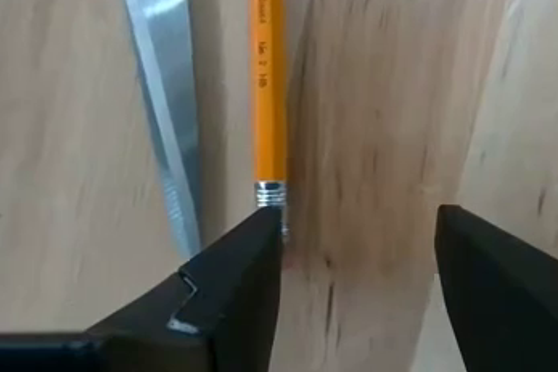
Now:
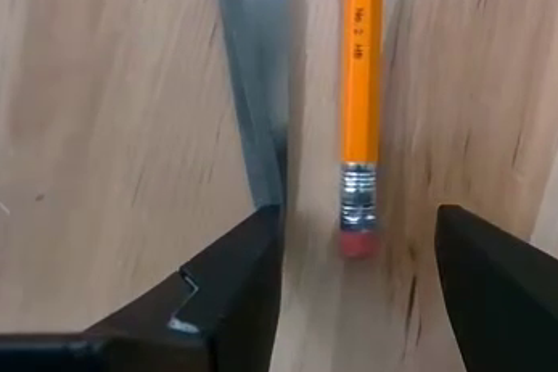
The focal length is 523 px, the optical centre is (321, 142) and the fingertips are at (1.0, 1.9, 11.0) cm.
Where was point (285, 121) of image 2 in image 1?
[195, 148]
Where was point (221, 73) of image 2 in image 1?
[144, 105]
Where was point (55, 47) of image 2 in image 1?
[5, 84]
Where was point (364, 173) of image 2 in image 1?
[274, 190]
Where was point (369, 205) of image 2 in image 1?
[282, 219]
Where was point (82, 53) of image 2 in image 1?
[28, 88]
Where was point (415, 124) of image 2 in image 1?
[325, 144]
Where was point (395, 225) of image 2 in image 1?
[310, 238]
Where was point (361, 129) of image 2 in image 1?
[268, 153]
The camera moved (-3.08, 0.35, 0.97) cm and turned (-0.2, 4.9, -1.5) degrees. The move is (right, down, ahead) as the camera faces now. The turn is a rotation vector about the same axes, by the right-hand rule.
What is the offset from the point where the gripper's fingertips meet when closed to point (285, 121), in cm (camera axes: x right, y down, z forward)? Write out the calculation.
Same point in image 1: (195, 148)
Lens distortion: small
Corrected for the turn = (195, 148) rotated by (0.2, -4.9, 1.5) degrees = (146, 142)
Shift in x = 146 − 285 = -139 px
Pixels from centre = 146 − 321 = -175 px
Depth = (focal length × move right − pixels from centre × move ahead) / shift = (523 × (-3.08) − (-175) × 0.97) / (-139) = (-1610.84 − (-169.75)) / (-139) = -1441.09 / (-139) = 10.4 cm
Right of the camera = (x − centre x) × depth / focal length = (285 − 321) × 10.4 / 523 = -0.7 cm
Down from the camera = (y − centre y) × depth / focal length = (121 − 142) × 10.4 / 523 = -0.4 cm
From the fingertips = (right, down, depth) − fingertips = (-0.7, -0.4, 10.4) − (1.0, 1.9, 11.0) = (-1.7, -2.3, -0.6) cm
Between the fingers? no
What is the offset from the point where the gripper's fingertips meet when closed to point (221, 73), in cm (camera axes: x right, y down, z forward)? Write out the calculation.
Same point in image 1: (144, 105)
Lens distortion: small
Corrected for the turn = (144, 105) rotated by (0.2, -4.9, 1.5) degrees = (94, 97)
Shift in x = 94 − 221 = -127 px
Pixels from centre = 94 − 321 = -227 px
Depth = (focal length × move right − pixels from centre × move ahead) / shift = (523 × (-3.08) − (-227) × 0.97) / (-127) = (-1610.84 − (-220.19)) / (-127) = -1390.65 / (-127) = 11.0 cm
Right of the camera = (x − centre x) × depth / focal length = (221 − 321) × 11.0 / 523 = -2.1 cm
Down from the camera = (y − centre y) × depth / focal length = (73 − 142) × 11.0 / 523 = -1.5 cm
From the fingertips = (right, down, depth) − fingertips = (-2.1, -1.5, 11.0) − (1.0, 1.9, 11.0) = (-3.1, -3.4, 0.0) cm
Between the fingers? no
